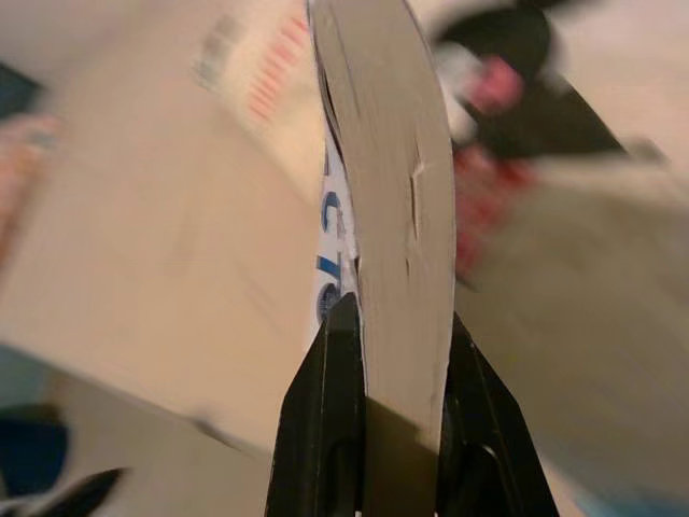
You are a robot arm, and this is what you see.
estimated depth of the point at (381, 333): 6.7cm.
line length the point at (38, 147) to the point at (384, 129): 125.3cm.
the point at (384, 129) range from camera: 7.0cm.
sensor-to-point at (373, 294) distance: 6.8cm.
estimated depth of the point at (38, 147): 104.8cm.
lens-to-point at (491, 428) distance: 6.4cm.
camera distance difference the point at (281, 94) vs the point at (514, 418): 36.9cm.
